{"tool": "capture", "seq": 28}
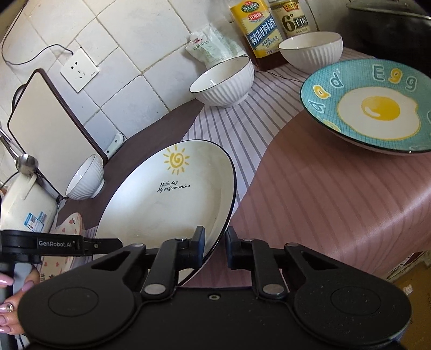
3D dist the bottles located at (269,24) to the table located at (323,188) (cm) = 35.8
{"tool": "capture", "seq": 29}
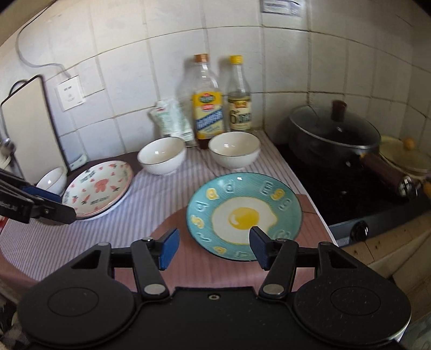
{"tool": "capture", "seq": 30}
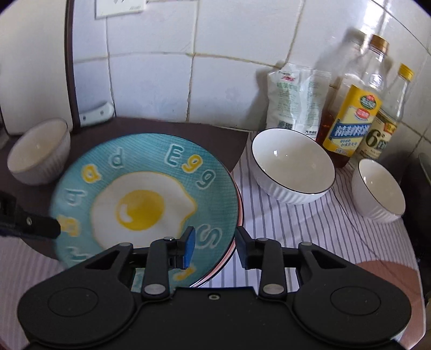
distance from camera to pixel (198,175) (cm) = 23.0
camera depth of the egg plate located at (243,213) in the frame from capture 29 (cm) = 35.9
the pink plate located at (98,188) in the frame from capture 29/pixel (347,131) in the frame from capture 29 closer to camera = pixel (347,131) in the frame from capture 29
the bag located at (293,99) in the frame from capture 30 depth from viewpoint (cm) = 27.9
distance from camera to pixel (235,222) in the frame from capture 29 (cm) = 34.6
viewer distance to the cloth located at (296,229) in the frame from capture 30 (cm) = 23.9
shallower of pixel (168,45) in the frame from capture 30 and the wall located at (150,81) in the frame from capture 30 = pixel (168,45) in the frame from capture 30
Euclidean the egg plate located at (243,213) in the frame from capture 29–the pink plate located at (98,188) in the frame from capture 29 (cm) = 36.5
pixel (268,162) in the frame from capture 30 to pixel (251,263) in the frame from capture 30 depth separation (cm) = 17.0
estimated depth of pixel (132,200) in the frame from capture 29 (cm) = 42.8
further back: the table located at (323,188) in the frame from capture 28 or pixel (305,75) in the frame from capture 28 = pixel (305,75) in the frame from capture 28
